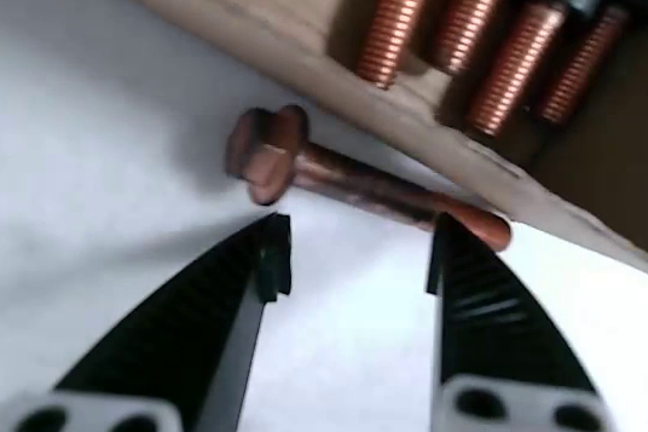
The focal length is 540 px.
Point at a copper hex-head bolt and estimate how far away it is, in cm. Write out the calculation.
Pixel: (532, 35)
Edges: (478, 131), (550, 3)
Apparent size = sqrt((550 - 478)^2 + (131 - 3)^2) = 147 px
Physical size ≈ 3.5 cm
Depth = focal length * physical size / apparent size = 540 * 3.5 / 147 = 12.9 cm
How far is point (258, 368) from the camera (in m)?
0.126
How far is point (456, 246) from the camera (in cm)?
11.6
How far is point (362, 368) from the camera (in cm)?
13.5
